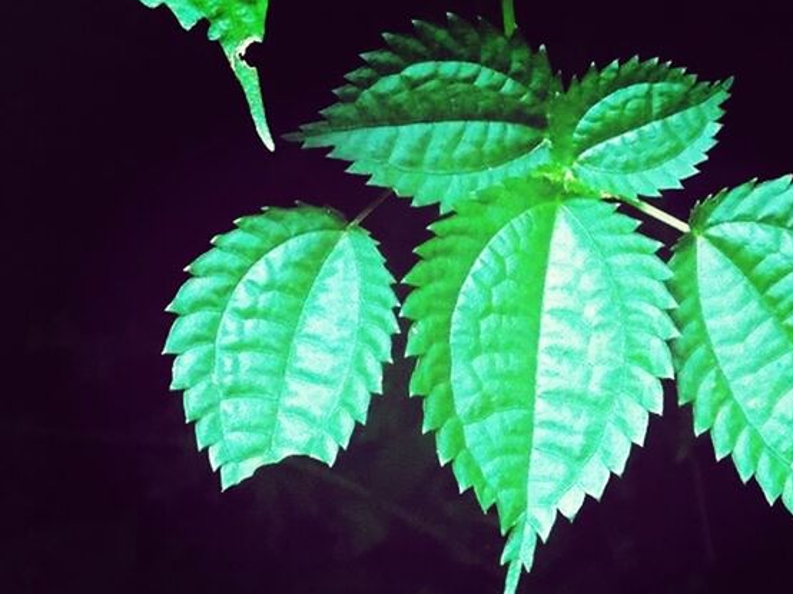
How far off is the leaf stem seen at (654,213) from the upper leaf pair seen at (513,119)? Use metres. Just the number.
0.035
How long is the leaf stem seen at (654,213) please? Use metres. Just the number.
0.018
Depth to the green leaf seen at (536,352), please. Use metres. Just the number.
0.345
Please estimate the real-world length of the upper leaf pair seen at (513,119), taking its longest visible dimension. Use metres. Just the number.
0.083
